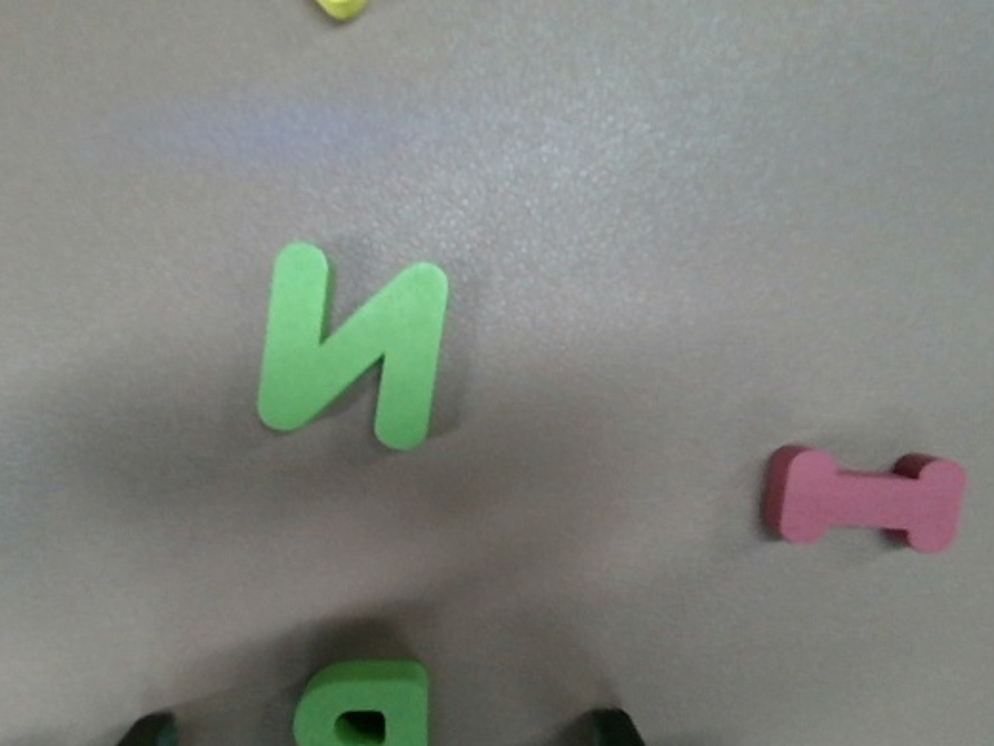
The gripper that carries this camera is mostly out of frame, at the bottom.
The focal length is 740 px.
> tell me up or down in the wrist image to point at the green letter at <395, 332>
up
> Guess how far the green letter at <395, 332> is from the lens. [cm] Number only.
12
